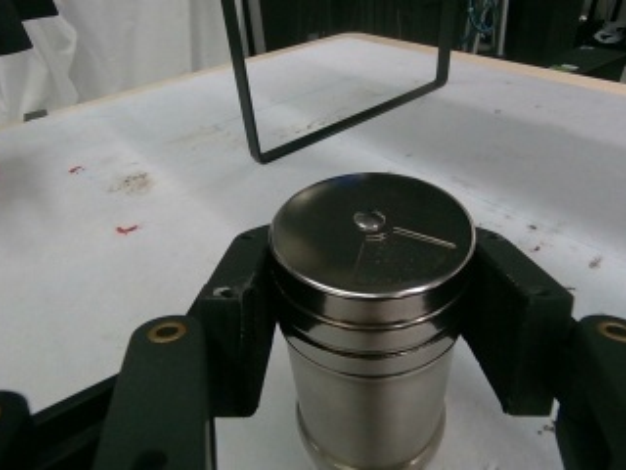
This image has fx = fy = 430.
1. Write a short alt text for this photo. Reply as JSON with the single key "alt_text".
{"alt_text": "A black gripper around a shiny canister on a white work surface"}
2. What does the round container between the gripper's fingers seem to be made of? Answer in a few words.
Shiny silver metal
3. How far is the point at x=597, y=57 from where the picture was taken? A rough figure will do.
Roughly 57 inches.
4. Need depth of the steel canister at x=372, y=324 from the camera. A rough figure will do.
Roughly 3 inches.
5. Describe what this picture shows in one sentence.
Two black gripper fingers sit on either side of a shiny round-lidded canister on a white table, with a black frame standing behind it.
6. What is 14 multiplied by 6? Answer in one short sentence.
14 multiplied by 6 is 84.
